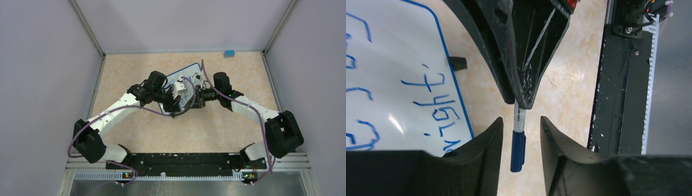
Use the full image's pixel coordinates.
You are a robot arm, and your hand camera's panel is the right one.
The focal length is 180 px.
- Find the left/right offset of the black base rail at pixel (613, 102) relative to the tips of the gripper. Measure in mm.
- Approximately 195 millimetres right.
- What forward advance puts the fingertips level with the black base rail at pixel (613, 102), in mm?
- 153 millimetres more.
